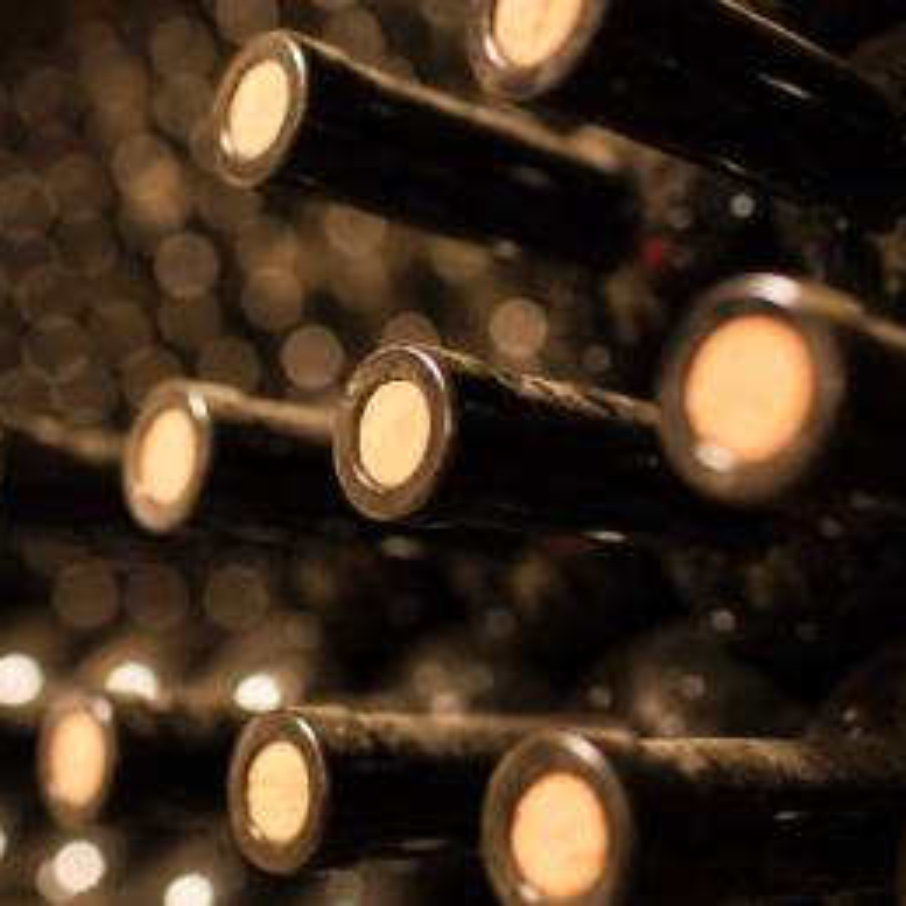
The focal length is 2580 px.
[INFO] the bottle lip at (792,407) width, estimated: 2.9 cm
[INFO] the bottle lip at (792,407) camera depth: 32.4 cm
